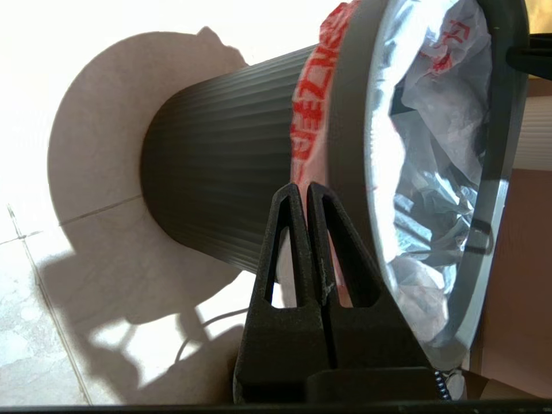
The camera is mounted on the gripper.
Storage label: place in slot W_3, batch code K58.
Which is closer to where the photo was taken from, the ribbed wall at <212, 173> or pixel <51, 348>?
the ribbed wall at <212, 173>

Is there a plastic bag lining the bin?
Yes, a plastic bag lines the bin.

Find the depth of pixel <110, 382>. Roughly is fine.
392 mm

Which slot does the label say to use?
Slot W_3.

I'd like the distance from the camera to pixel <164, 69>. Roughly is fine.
391 mm

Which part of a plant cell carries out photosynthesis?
Photosynthesis takes place in the chloroplasts.

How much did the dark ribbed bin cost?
I can't tell the bin's price from the photo.

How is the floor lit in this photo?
Bright light falls on the floor, leaving strong shadows and some washed-out areas.

